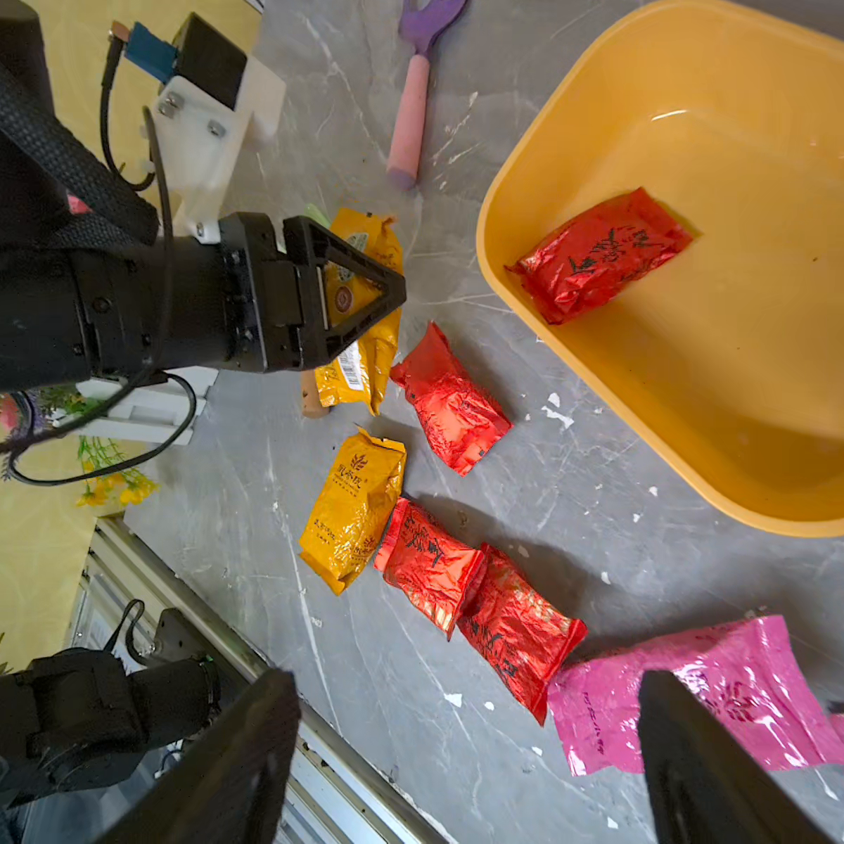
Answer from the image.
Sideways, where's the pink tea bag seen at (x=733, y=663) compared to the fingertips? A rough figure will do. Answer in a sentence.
Measured sideways from the fingers, the position of the pink tea bag seen at (x=733, y=663) is 12 centimeters to the right.
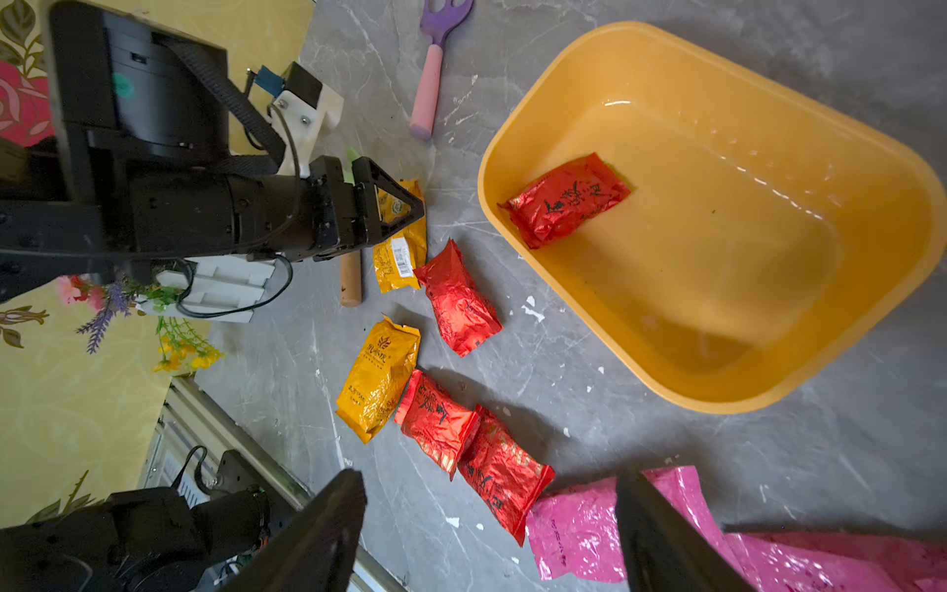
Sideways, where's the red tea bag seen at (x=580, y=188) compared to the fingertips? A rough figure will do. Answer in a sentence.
Measured sideways from the fingers, the position of the red tea bag seen at (x=580, y=188) is 7 centimeters to the right.
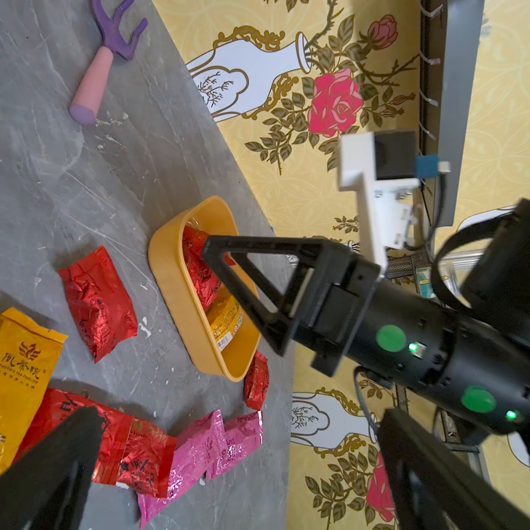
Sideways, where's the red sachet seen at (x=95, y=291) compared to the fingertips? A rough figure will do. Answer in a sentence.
Measured sideways from the fingers, the position of the red sachet seen at (x=95, y=291) is 13 centimeters to the left.
